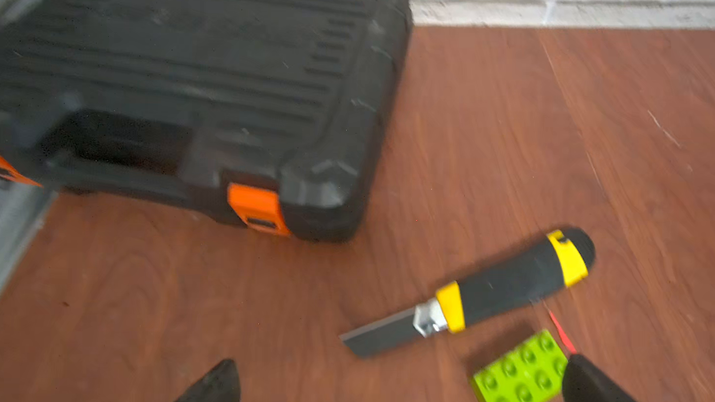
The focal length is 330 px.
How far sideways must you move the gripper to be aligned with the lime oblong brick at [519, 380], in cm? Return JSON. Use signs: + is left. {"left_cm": -7.6}
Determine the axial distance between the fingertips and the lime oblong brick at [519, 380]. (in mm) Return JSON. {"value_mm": 77}
